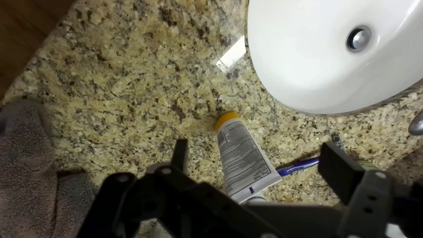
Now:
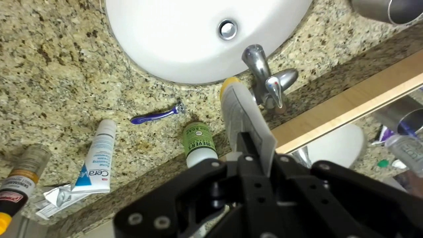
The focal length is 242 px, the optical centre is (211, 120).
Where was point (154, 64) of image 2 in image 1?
[302, 96]
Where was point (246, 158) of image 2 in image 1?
on the gripper
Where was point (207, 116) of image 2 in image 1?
[369, 151]
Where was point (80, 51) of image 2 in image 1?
[218, 98]
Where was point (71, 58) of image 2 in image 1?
[208, 108]
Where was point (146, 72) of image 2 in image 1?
[293, 109]
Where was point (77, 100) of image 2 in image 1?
[212, 158]
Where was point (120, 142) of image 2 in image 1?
hidden
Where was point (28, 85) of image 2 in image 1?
[159, 151]
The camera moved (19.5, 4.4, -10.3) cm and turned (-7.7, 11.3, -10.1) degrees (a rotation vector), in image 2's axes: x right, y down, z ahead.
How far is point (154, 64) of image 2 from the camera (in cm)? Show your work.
In image 1: (302, 96)
Lens distortion: small
With the camera's turn undone = (302, 96) rotated by (7.7, -11.3, 10.1) degrees = (257, 77)
Parallax in x = 257 − 154 = 103 px
Pixels from centre = 257 − 211 = 46 px
Depth = (focal length × move right − pixels from centre × move ahead) ÷ parallax = (242 × 19.5 − 46 × (-10.3)) ÷ 103 = (4719 − (-473.8)) ÷ 103 = 5192.8 ÷ 103 = 50.4 cm
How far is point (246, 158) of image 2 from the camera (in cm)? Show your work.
In image 1: it moves with the camera, so can't triangulate
Depth by eye ≈ 12.8 cm
